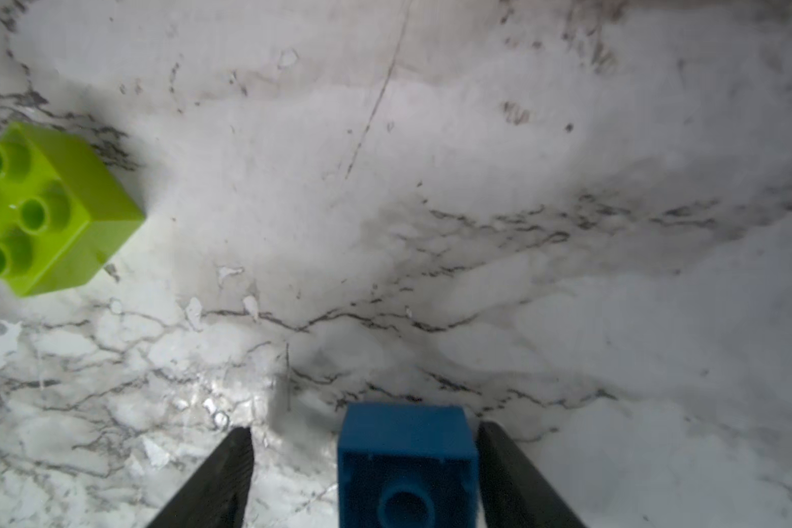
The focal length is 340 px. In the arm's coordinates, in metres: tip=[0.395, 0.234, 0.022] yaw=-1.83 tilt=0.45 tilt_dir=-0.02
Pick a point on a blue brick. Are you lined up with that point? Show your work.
Blue brick: at (406, 483)
Spot straight below the gripper: (363, 450)
Offset right in the image ~ 0.012 m
Offset up in the image ~ -0.001 m
Image right, in the arm's axes = (cos(yaw), sin(yaw)) = (cos(-1.83), sin(-1.83)) = (-0.256, -0.967)
Image up, in the arm's axes = (-sin(yaw), cos(yaw)) = (0.967, -0.256)
Move = offset right * image right + offset up * image up = 0.012 * (-0.256, -0.967) + (-0.001) * (0.967, -0.256) = (-0.004, -0.011) m
New position = tip + move = (0.395, 0.234) + (-0.004, -0.011) = (0.391, 0.223) m
Distance to move = sqrt((-0.004)**2 + (-0.011)**2) = 0.012 m
Lined up (within 0.02 m)? 0.012 < 0.02, so yes
